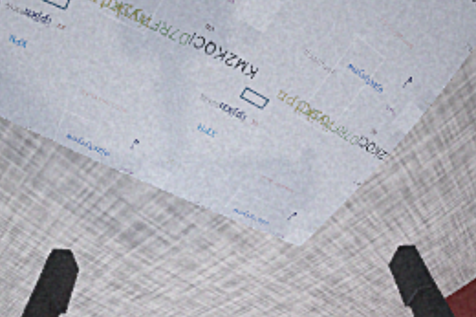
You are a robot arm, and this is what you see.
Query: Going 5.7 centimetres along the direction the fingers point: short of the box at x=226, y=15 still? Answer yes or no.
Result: Yes
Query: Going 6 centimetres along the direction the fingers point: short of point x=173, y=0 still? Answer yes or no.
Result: Yes
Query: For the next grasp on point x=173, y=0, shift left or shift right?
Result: Looks like left.
